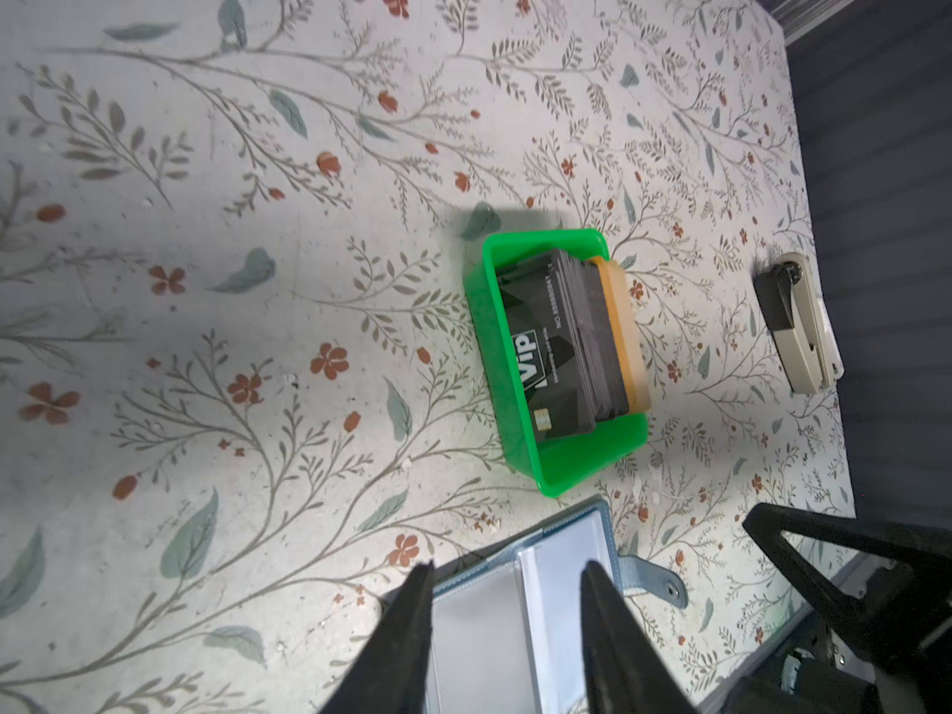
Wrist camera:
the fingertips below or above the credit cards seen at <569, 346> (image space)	below
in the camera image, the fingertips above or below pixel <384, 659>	above
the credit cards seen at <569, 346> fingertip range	14.1 cm
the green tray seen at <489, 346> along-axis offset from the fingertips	14.1 cm
